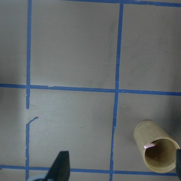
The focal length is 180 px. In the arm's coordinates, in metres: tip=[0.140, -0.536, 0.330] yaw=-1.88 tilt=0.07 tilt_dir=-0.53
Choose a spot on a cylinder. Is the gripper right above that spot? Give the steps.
Cylinder: pixel (157, 151)
Where the gripper would land: (111, 106)
Offset right in the image ~ 0.117 m
Offset up in the image ~ -0.120 m
Image right, in the arm's axes = (cos(yaw), sin(yaw)) = (cos(-1.88), sin(-1.88)) = (-0.304, -0.953)
Image up, in the arm's axes = (-sin(yaw), cos(yaw)) = (0.953, -0.304)
Move = offset right * image right + offset up * image up = 0.117 * (-0.304, -0.953) + (-0.120) * (0.953, -0.304) = (-0.150, -0.075) m
Goal = tip + move = (0.140, -0.536) + (-0.150, -0.075) = (-0.010, -0.611) m
Distance to move = sqrt((-0.150)**2 + (-0.075)**2) = 0.168 m
Lined up (within 0.02 m)? 0.168 >= 0.02, so no
